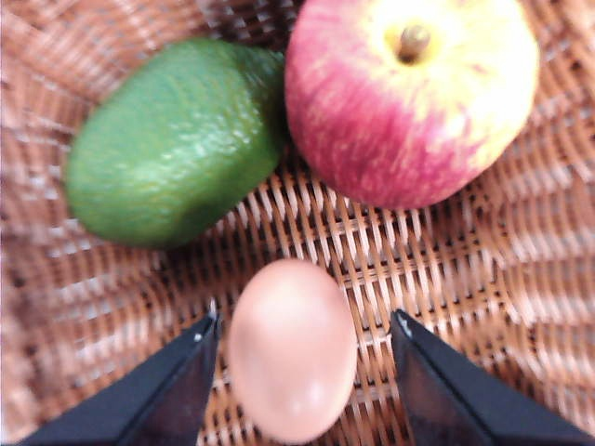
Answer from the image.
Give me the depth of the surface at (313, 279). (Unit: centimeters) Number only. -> 13.8
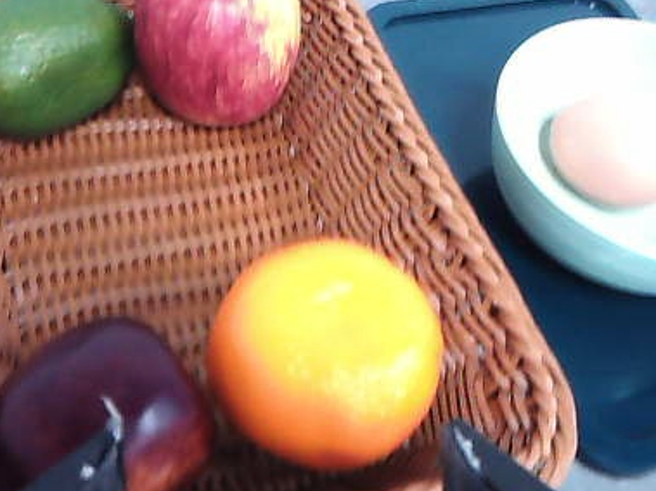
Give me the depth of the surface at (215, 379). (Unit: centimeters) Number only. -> 25.0
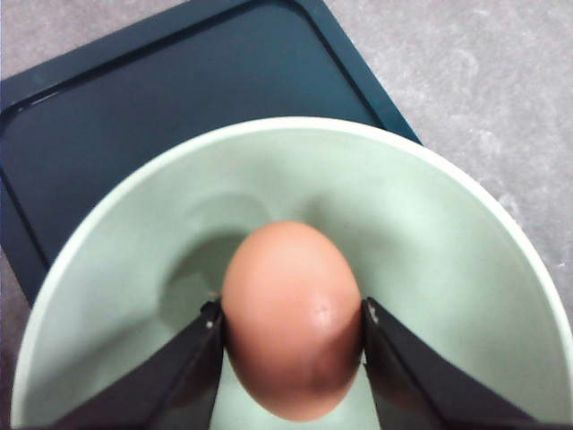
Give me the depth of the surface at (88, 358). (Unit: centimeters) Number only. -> 10.9
